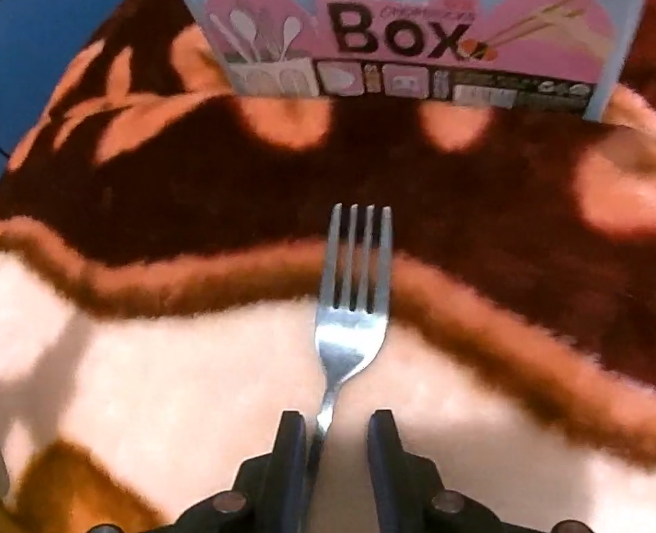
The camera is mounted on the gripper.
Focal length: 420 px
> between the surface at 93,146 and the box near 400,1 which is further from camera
The more distant is the surface at 93,146.
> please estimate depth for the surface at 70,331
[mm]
I'd say 166 millimetres.
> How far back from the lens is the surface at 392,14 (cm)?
It's about 13.3 centimetres away.
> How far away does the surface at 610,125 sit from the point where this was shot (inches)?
Close to 5.7 inches.
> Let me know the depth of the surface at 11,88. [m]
0.457 metres or so.
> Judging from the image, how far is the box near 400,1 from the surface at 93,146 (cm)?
18.1 centimetres
